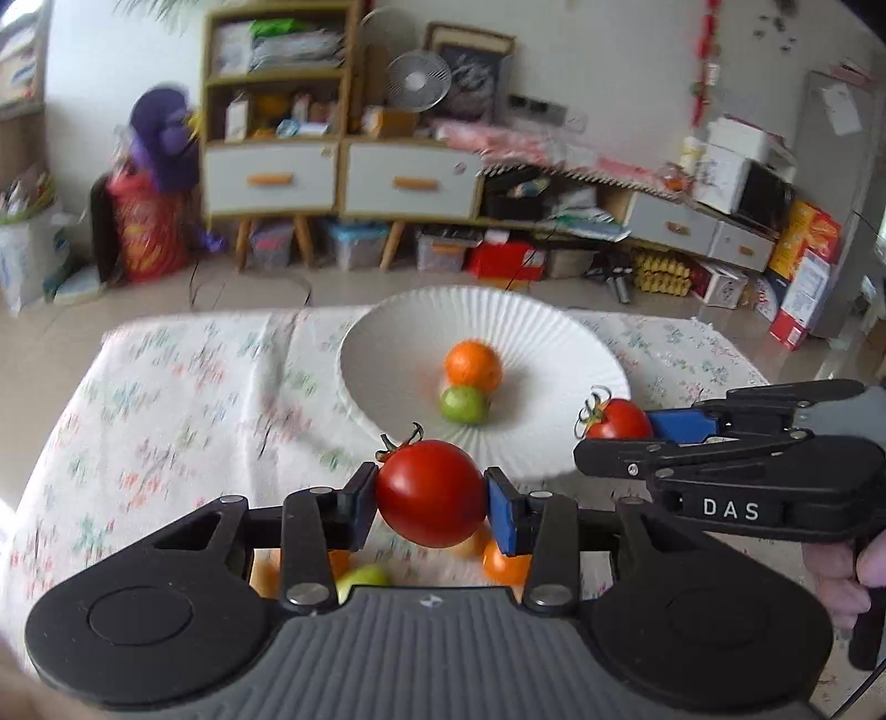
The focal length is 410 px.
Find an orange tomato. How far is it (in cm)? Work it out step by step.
Location: (472, 363)
Edges: (445, 357), (502, 373)
Apparent span = sqrt((502 - 445)^2 + (373 - 357)^2) = 59 px
Actual span ≈ 4.3 cm
Depth = focal length * actual span / apparent span = 410 * 4.3 / 59 = 29.9 cm
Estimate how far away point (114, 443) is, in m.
0.235
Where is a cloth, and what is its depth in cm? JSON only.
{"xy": [186, 411], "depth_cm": 27.2}
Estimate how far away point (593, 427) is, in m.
0.188
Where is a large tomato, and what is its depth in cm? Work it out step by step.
Location: (429, 486)
Edges: (382, 466), (483, 520)
Apparent span = sqrt((483 - 382)^2 + (520 - 466)^2) = 115 px
Actual span ≈ 3.9 cm
Depth = focal length * actual span / apparent span = 410 * 3.9 / 115 = 13.9 cm
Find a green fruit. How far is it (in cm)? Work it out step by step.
Location: (463, 403)
Edges: (440, 401), (488, 408)
Apparent span = sqrt((488 - 440)^2 + (408 - 401)^2) = 49 px
Actual span ≈ 3.3 cm
Depth = focal length * actual span / apparent span = 410 * 3.3 / 49 = 27.6 cm
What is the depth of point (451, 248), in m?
1.219
